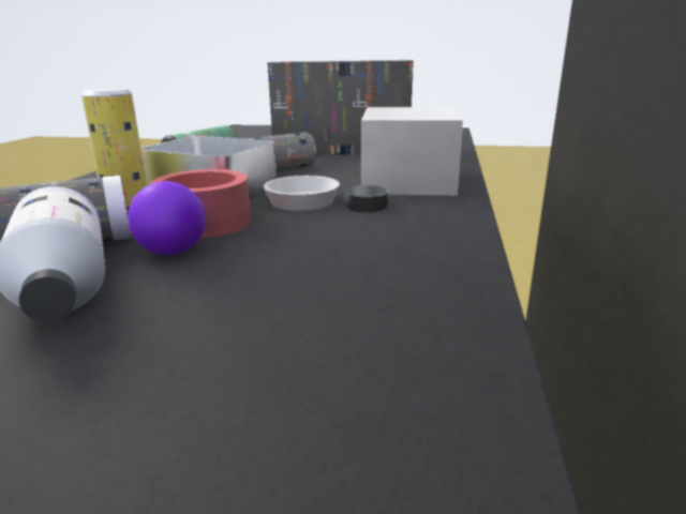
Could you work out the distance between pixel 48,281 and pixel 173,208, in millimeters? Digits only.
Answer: 138
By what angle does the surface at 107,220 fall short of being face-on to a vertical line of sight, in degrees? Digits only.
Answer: 86
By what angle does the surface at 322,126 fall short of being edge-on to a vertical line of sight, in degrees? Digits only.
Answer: 0
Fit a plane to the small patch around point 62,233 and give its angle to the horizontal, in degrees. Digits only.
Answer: 40
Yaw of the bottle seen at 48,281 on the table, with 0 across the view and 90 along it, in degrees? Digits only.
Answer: 64
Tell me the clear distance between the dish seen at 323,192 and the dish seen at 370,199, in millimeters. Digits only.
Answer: 10
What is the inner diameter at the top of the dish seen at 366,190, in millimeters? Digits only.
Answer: 49
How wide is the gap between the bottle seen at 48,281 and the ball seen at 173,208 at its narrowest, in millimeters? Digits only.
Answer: 23
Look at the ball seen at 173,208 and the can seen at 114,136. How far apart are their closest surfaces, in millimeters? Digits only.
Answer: 135
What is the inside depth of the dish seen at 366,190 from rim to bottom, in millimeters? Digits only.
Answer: 16
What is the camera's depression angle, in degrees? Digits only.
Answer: 22
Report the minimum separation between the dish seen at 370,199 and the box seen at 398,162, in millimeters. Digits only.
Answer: 28
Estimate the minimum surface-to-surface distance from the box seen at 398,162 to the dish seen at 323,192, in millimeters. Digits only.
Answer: 33
